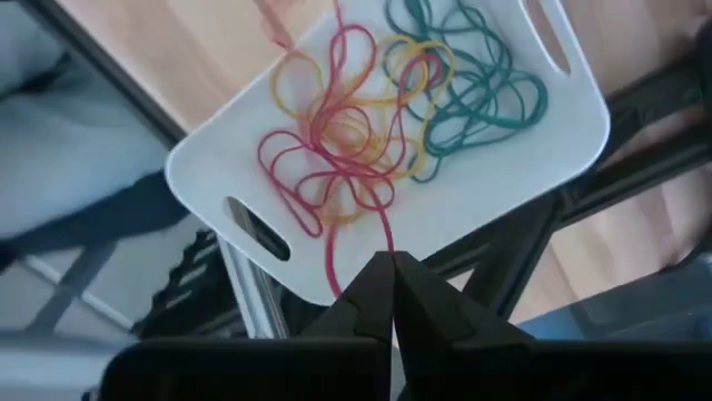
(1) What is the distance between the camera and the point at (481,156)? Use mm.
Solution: 246
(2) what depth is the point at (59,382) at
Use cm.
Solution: 59.1
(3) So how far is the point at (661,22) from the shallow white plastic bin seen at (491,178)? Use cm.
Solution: 14.0
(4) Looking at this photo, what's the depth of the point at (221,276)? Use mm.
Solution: 385
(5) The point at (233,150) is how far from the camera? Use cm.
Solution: 25.4
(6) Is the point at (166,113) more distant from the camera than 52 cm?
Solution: Nope
